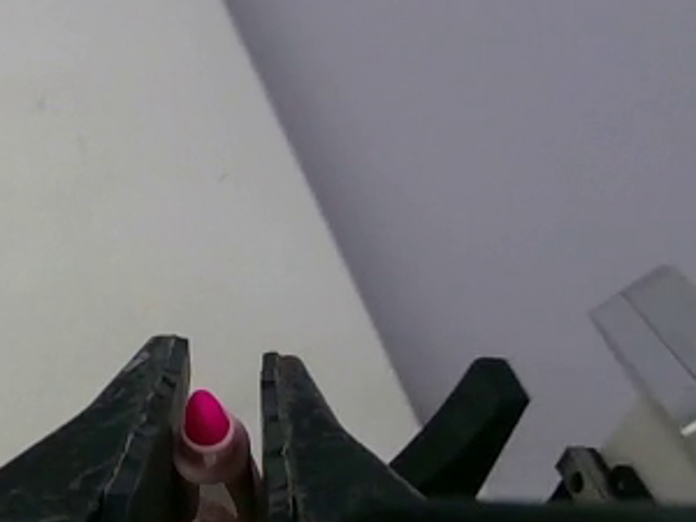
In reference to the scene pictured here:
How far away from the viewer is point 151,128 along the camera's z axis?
0.67 metres

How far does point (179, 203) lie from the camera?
663mm

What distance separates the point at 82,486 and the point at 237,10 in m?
0.85

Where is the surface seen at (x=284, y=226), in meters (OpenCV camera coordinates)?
(-0.055, -0.029, 0.769)

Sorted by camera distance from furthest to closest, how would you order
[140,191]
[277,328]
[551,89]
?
[551,89]
[277,328]
[140,191]

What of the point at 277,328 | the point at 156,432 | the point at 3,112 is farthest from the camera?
the point at 277,328

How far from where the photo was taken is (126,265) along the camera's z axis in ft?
1.93

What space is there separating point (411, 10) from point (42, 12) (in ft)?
1.09

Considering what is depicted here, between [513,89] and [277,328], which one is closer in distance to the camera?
[277,328]

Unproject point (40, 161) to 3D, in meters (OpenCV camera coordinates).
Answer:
(-0.194, -0.063, 0.560)

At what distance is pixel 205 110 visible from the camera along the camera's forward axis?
2.438 feet

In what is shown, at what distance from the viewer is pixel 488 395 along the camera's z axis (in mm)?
273

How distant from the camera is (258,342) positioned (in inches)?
26.51

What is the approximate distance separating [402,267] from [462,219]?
74 mm

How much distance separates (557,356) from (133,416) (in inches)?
28.52

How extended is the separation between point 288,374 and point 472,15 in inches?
27.74

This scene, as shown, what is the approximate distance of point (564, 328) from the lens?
793 mm

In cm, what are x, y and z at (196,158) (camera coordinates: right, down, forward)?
(-11.9, -7.9, 70.3)

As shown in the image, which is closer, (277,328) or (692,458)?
(692,458)

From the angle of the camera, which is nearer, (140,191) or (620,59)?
(140,191)

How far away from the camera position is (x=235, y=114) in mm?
779

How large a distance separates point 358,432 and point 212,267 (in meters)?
0.18

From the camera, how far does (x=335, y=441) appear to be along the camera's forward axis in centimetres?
10.1
